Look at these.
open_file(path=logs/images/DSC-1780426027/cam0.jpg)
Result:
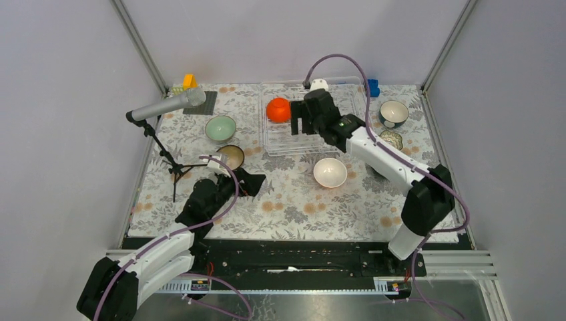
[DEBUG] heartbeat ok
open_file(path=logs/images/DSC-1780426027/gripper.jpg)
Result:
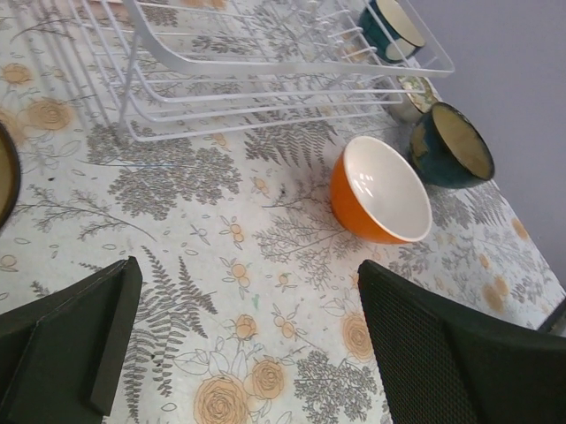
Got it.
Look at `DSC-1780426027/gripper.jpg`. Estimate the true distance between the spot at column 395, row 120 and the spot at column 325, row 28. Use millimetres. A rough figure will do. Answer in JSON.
{"value_mm": 180}

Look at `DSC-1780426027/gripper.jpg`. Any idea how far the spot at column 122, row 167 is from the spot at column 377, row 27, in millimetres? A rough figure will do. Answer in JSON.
{"value_mm": 484}

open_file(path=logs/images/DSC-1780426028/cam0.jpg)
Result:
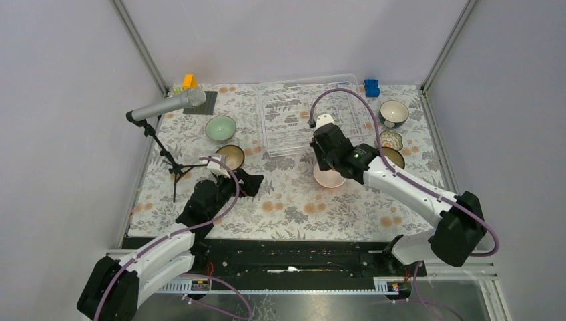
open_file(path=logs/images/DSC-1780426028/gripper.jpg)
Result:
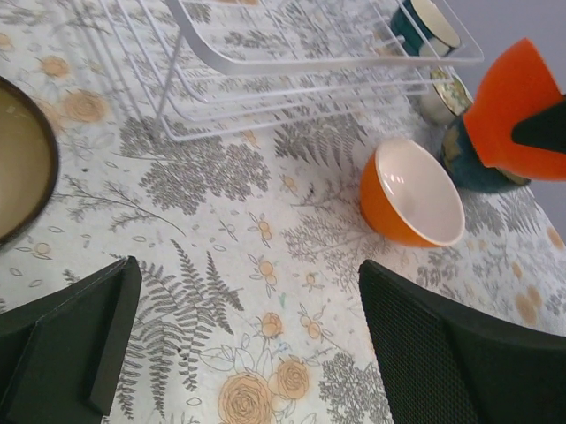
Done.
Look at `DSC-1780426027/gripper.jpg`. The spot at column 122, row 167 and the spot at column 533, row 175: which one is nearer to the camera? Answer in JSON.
{"value": "spot at column 122, row 167"}

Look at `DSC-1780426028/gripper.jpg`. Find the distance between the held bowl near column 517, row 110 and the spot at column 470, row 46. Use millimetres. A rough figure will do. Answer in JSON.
{"value_mm": 590}

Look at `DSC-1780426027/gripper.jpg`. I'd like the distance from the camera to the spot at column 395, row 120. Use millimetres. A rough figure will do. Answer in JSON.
{"value_mm": 587}

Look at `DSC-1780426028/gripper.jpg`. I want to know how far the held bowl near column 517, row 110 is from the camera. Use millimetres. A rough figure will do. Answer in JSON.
{"value_mm": 275}

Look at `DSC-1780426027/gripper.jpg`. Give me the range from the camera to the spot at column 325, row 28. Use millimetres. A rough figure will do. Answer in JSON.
{"value_mm": 597}

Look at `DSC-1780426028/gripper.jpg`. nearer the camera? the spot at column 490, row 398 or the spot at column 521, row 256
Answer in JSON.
{"value": "spot at column 490, row 398"}

